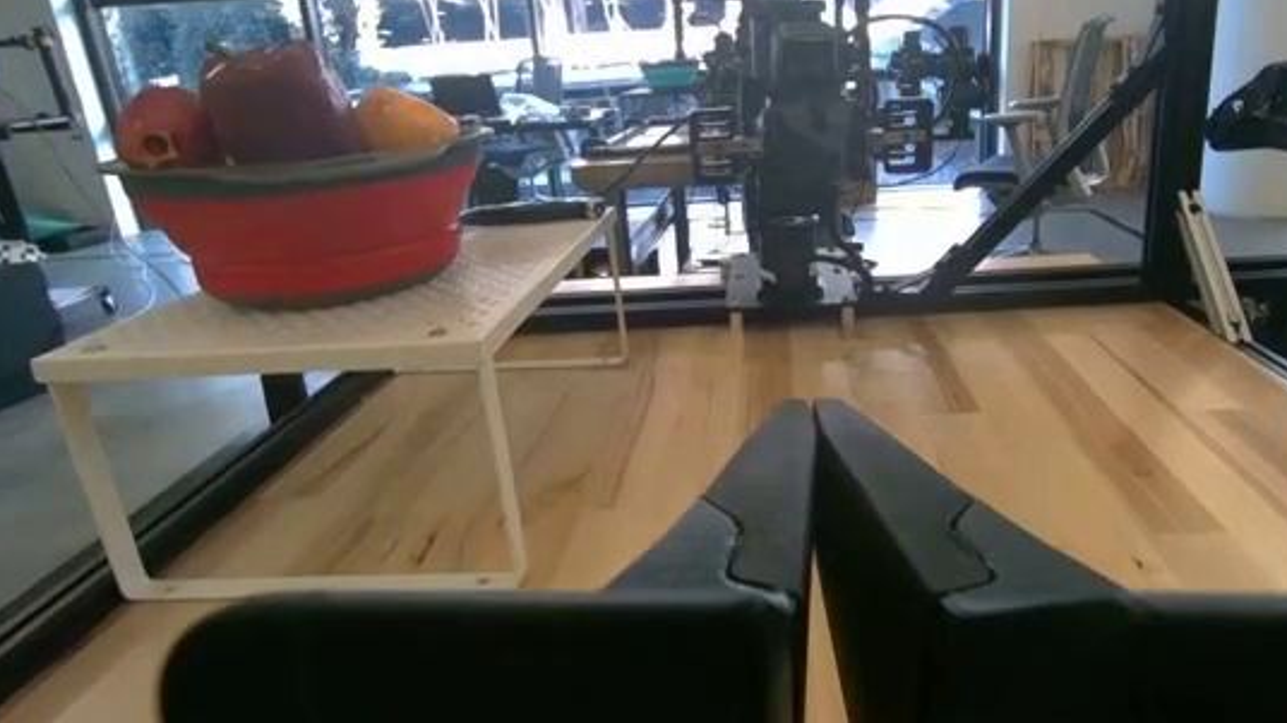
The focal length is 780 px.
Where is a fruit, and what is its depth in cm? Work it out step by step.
Position in the image: (164, 138)
Opposite edges: (115, 130), (211, 125)
Apparent span = √((211 - 115)² + (130 - 125)²) = 96 px
Actual span ≈ 4.6 cm
Depth = focal length · actual span / apparent span = 780 · 4.6 / 96 = 37.4 cm
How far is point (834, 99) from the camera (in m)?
0.574
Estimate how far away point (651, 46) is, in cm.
415.5
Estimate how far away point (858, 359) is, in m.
0.657
